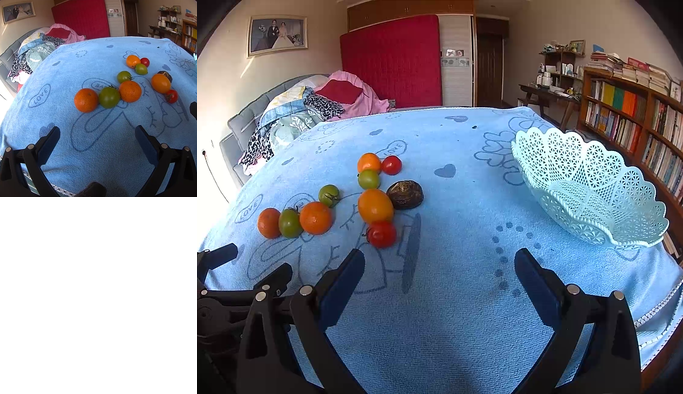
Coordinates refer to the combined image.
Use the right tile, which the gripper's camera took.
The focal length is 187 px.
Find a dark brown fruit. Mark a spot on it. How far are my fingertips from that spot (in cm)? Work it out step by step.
Where the fingertips would meet: pixel (439, 250), depth ≈ 12.9 cm
Dark brown fruit: pixel (406, 195), depth ≈ 19.7 cm
Forward = object depth − fingertip depth = 19.7 − 12.9 = 6.8 cm
Right of the fingertips ≈ -3.5 cm
Down from the fingertips ≈ -4.1 cm
Total distance = √(forward² + right² + down²) = √(6.8² + (-3.5)² + (-4.1)²) = 8.7 cm
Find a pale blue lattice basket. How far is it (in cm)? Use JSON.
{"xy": [589, 185], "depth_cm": 20.2}
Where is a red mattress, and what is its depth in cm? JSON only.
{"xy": [391, 60], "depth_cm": 241.1}
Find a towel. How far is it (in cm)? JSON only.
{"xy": [455, 318], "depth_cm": 11.4}
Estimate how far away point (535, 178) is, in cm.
21.2
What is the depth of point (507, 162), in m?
0.275
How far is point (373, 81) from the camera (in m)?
2.621
